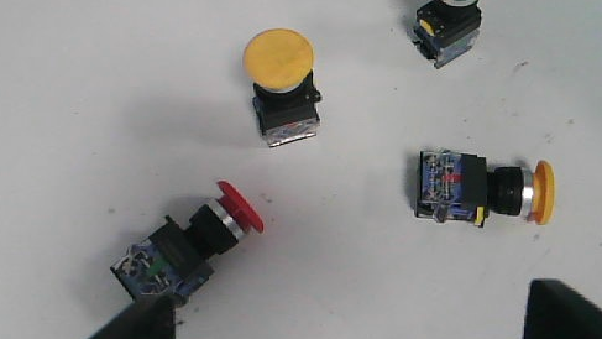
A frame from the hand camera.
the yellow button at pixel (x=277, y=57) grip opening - 0.037 m
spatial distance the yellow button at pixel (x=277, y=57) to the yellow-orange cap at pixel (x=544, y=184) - 0.165 m
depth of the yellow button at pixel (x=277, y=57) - 0.323 m
